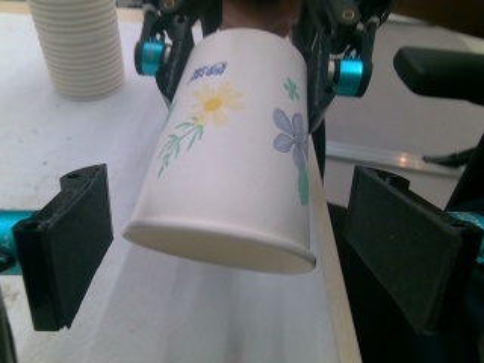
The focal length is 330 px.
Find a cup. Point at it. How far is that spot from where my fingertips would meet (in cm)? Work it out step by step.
Where the fingertips would meet: at (229, 199), depth ≈ 11.2 cm
Cup: at (76, 23), depth ≈ 26.4 cm
Forward = object depth - fingertip depth = 26.4 - 11.2 = 15.2 cm
Right of the fingertips ≈ -11.0 cm
Down from the fingertips ≈ -13.4 cm
Total distance = √(forward² + right² + down²) = √(15.2² + (-11.0)² + (-13.4)²) = 23.1 cm
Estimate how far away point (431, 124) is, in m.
1.33
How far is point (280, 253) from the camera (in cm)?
7.9
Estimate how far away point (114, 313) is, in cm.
16.7
